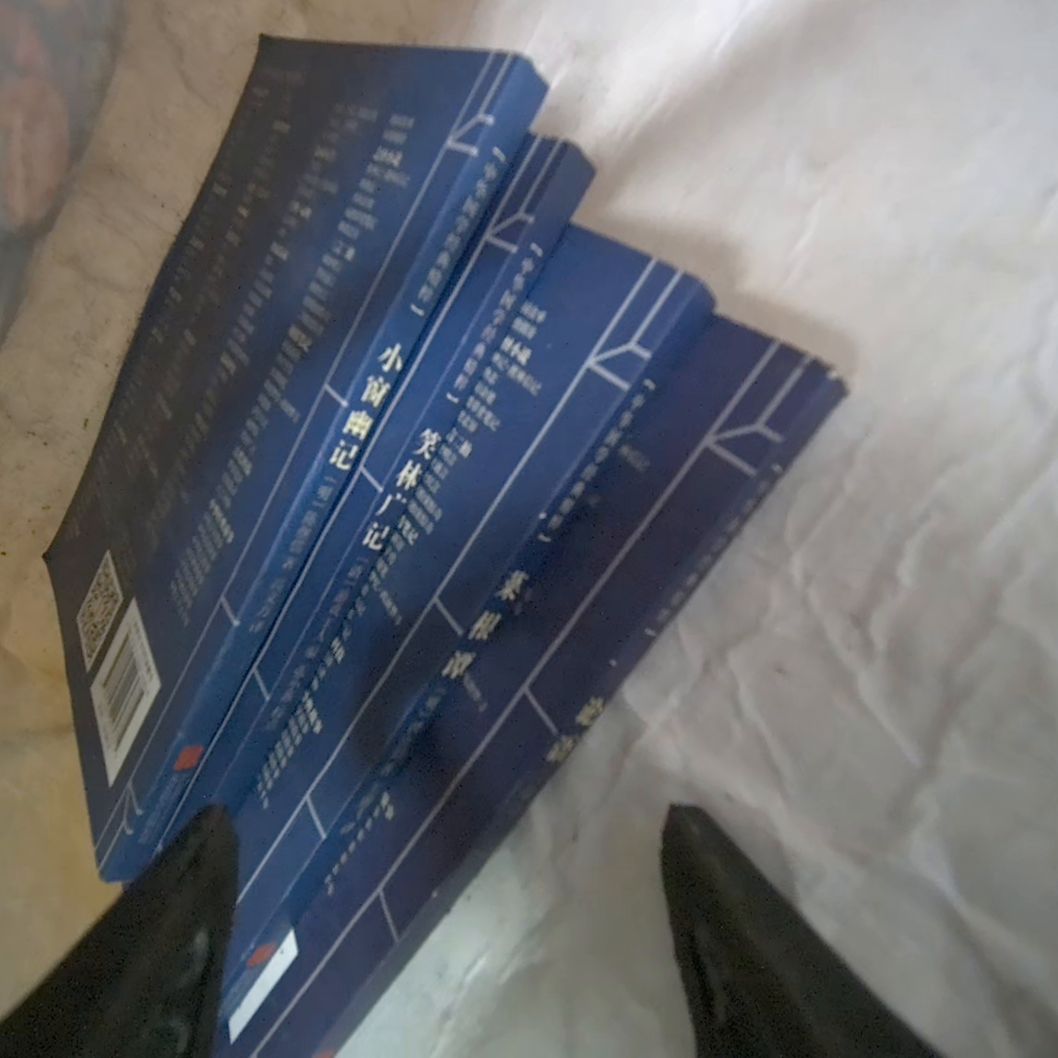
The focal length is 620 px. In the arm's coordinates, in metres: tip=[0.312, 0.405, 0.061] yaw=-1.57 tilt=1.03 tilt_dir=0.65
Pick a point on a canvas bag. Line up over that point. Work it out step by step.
Canvas bag: pixel (1010, 432)
Spot straight below the gripper: (516, 832)
Error right in the picture ≈ 0.073 m
Error up in the picture ≈ 0.051 m
Picture right, in the arm's axes = (cos(yaw), sin(yaw)) = (cos(-1.57), sin(-1.57)) = (0.001, -1.000)
Picture up, in the arm's axes = (-sin(yaw), cos(yaw)) = (1.000, 0.001)
Move = error right × picture right + error up × picture up = 0.073 × (0.001, -1.000) + 0.051 × (1.000, 0.001) = (0.051, -0.073) m
Target = tip + move = (0.312, 0.405) + (0.051, -0.073) = (0.363, 0.332) m
Distance to move = √(0.051² + (-0.073)²) = 0.089 m
Lined up before moving (within 0.02 m)? 0.089 ≥ 0.02, so no
